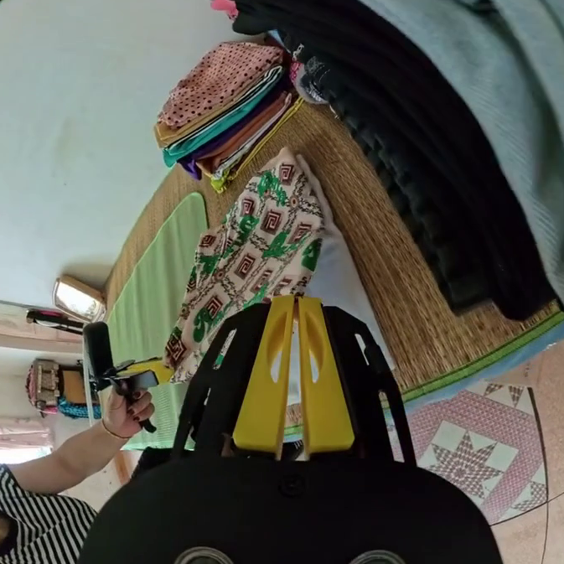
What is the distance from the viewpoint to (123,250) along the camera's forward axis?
51.60 inches

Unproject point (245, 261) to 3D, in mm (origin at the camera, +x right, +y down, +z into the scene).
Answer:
(-74, -42, 480)

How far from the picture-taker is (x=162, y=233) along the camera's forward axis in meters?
0.899

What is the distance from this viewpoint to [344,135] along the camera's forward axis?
1.406 feet

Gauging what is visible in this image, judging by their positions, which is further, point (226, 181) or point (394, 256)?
point (226, 181)

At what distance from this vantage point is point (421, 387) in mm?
263

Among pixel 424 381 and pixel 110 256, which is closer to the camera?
pixel 424 381

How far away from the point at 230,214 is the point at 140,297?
740 mm

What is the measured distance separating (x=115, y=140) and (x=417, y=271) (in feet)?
3.833

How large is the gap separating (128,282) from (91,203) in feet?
1.550

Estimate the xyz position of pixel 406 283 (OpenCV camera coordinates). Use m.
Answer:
(0.177, 0.000, 0.308)

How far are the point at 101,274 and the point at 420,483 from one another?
1.968 metres

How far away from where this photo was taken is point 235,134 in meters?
0.523

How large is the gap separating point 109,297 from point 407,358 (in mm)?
1798

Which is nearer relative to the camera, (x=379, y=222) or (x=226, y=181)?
(x=379, y=222)

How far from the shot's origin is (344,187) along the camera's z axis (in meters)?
0.407

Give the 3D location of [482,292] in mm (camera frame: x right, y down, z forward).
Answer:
(153, 5, 141)

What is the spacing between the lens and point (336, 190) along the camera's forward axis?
41.6 cm

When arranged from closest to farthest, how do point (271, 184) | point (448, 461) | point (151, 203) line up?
point (271, 184), point (448, 461), point (151, 203)

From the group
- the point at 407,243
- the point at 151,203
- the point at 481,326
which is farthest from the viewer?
the point at 151,203

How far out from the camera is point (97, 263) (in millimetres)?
1352

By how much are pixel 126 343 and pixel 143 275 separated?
407mm

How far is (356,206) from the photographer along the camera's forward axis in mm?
383
